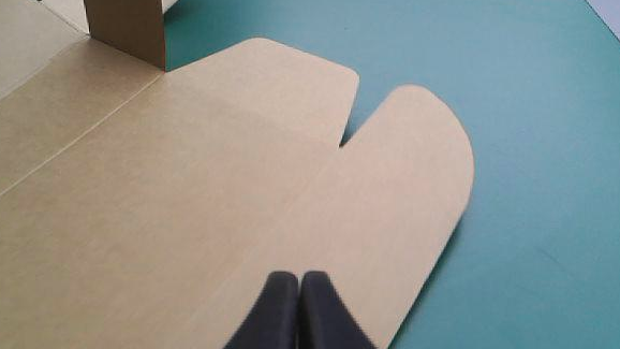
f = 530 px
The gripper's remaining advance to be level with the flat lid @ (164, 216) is 22.2 centimeters.
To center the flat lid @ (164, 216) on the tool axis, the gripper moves 8.8 centimeters left and 8.4 centimeters down.
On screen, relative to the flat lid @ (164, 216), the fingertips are lower.
